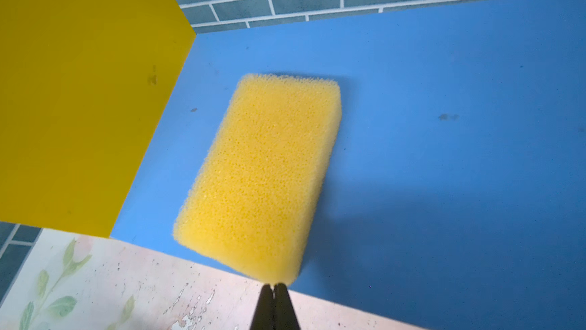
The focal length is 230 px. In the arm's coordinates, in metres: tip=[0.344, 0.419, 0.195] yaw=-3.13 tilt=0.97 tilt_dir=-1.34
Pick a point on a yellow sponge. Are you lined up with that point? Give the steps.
Yellow sponge: at (257, 178)
Where the gripper would land, going straight down: (288, 294)
Error right in the picture ≈ -0.008 m
Error up in the picture ≈ 0.053 m
Picture right, in the arm's axes = (cos(yaw), sin(yaw)) = (cos(-3.13), sin(-3.13)) = (-1.000, -0.012)
Picture up, in the arm's axes = (-sin(yaw), cos(yaw)) = (0.012, -1.000)
Move = error right * picture right + error up * picture up = -0.008 * (-1.000, -0.012) + 0.053 * (0.012, -1.000) = (0.009, -0.053) m
Target = tip + move = (0.344, 0.419) + (0.009, -0.053) = (0.353, 0.366) m
Distance to move = sqrt(0.009^2 + (-0.053)^2) = 0.054 m
Lined up (within 0.02 m)? 0.054 >= 0.02, so no
